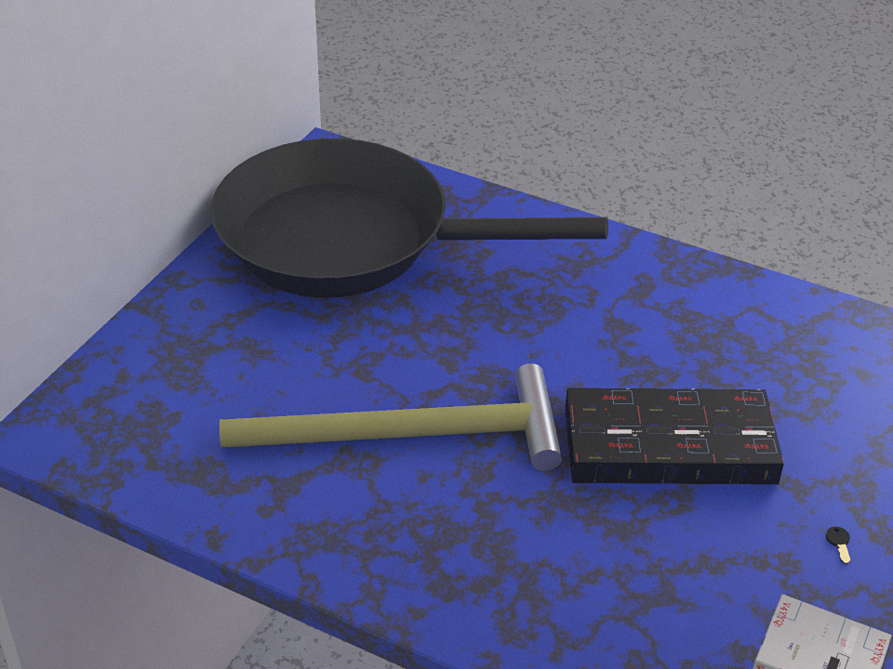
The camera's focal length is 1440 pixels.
(1) Of the two, the point at column 381, row 131 and the box seen at column 672, row 436, which is closest to the camera?
Solution: the box seen at column 672, row 436
(2) Depth comparison between the hammer seen at column 415, row 423 and the pan seen at column 351, row 216: which is farther?
Solution: the pan
(3) Need depth of the point at column 858, row 17 from the camera. Answer in meters.
Solution: 3.28 metres
(4) Next, the distance between the box seen at column 672, row 436 and the pan seen at column 351, row 216. Answer in meters.
Solution: 0.45 metres
(5) Please report the distance between the lens and the point at column 846, row 609. Answer in meters.
Solution: 1.16 metres
(6) What is the distance between the key seen at column 839, row 542 and the point at column 846, row 609, measured point to point? Answer in meters.
Solution: 0.07 metres
(7) distance from camera to the key seen at column 839, row 542? Answer in meters.
Solution: 1.20 metres
